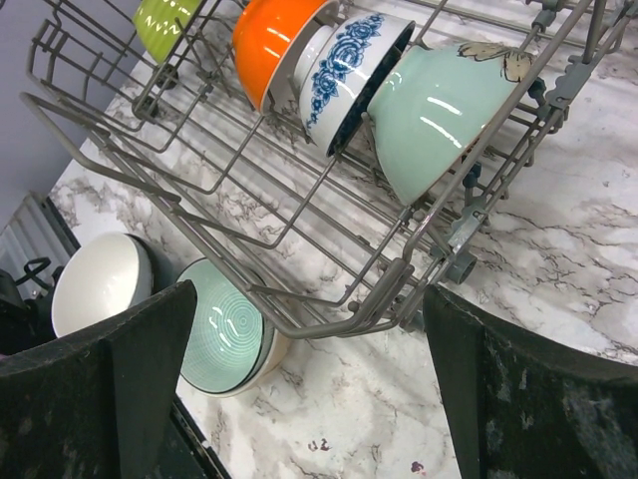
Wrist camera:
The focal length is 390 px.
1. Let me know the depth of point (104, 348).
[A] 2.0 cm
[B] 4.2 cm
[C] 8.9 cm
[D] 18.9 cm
C
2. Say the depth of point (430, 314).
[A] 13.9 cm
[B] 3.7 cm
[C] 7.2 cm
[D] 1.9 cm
A
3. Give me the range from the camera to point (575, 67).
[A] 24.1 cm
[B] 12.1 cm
A
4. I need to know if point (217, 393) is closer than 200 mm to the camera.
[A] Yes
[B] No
B
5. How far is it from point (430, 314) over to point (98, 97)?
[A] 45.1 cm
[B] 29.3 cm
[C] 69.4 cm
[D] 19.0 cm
C
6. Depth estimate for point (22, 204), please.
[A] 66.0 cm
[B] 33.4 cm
A
